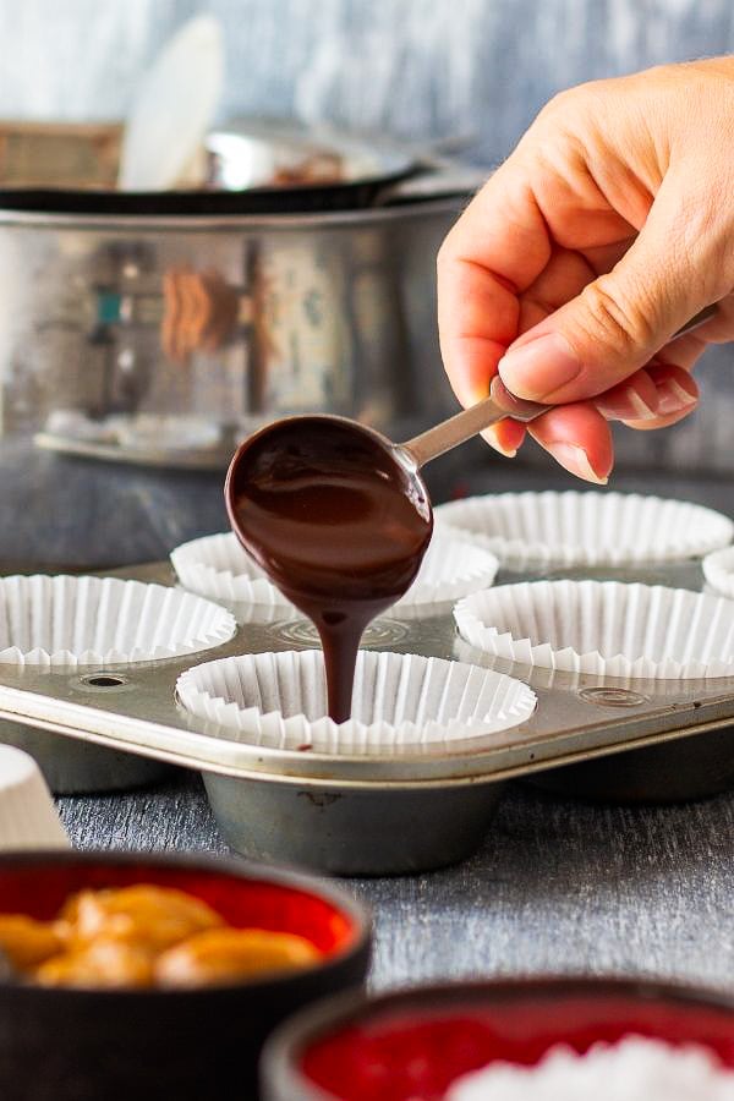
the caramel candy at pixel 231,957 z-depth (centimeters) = 36.8
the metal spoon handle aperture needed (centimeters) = 0.8
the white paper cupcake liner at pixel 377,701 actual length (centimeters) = 7.2
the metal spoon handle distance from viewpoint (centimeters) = 53.8
